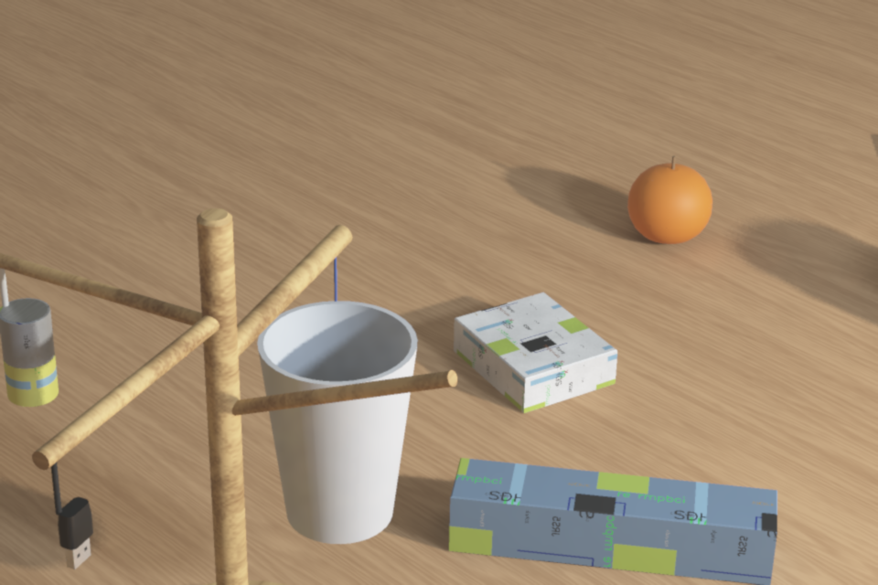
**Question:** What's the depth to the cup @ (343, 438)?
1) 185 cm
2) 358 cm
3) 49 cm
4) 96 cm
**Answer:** 4

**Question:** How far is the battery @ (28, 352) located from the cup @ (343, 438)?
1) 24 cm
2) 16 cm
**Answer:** 2

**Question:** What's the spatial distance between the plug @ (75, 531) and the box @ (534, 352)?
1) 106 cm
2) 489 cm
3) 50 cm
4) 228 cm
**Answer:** 3

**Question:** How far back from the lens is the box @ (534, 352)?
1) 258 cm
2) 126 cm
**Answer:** 2

